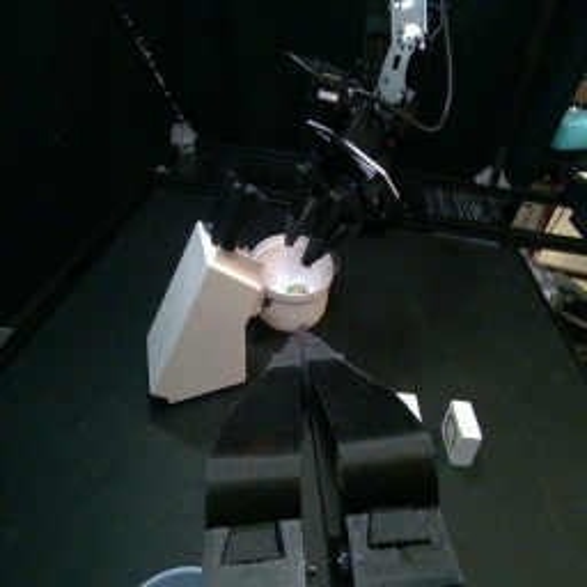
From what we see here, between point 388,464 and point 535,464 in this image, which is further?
point 535,464

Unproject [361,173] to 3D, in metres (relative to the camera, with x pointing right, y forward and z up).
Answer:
(0.075, 0.404, 0.104)

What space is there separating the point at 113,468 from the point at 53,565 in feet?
0.24

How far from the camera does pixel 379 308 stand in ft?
1.83

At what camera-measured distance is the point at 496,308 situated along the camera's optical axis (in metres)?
0.57

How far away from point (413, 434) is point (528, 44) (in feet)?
3.20

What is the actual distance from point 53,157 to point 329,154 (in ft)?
1.65

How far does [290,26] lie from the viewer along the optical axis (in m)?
0.84

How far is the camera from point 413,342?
1.685 ft

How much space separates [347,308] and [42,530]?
1.355 ft

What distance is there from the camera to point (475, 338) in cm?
52.8

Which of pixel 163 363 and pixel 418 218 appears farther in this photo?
pixel 418 218

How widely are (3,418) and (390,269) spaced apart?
557 millimetres

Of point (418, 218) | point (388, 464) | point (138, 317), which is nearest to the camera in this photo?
point (388, 464)

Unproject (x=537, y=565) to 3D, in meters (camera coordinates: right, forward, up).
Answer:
(0.230, 0.337, -0.191)

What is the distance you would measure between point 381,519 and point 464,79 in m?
0.95

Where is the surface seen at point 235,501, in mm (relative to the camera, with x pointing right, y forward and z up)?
(-10, 62, -27)

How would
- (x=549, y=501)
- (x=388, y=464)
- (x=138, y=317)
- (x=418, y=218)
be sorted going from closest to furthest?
(x=388, y=464) < (x=549, y=501) < (x=138, y=317) < (x=418, y=218)

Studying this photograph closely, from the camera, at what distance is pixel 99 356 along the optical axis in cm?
45.6

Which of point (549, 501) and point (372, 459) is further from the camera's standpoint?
point (549, 501)

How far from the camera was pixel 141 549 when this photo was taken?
32.3cm

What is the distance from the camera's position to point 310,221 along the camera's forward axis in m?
0.44

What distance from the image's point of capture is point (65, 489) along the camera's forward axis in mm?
351
